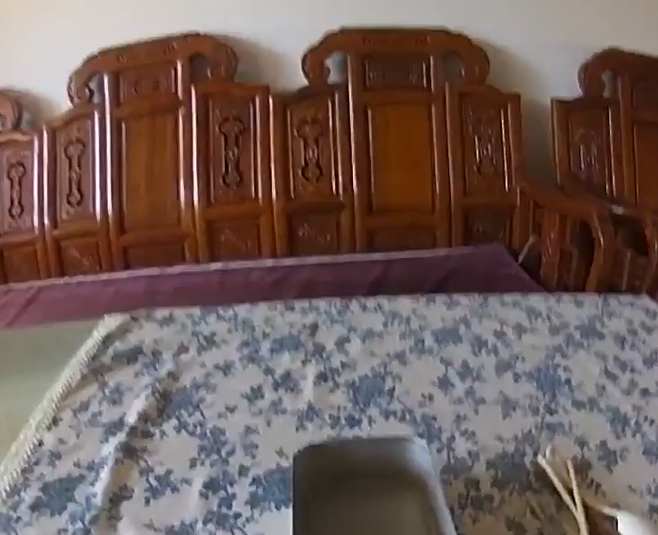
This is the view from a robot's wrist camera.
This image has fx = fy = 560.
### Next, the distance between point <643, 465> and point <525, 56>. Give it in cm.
Straight line: 135.9 centimetres.

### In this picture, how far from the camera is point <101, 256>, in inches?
61.7 inches or so.

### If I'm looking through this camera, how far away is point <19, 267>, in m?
About 1.574 metres from the camera.

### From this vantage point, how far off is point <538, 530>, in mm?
Maybe 419 millimetres.

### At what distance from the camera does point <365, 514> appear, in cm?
45.4 centimetres, roughly.

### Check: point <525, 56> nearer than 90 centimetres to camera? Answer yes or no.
No

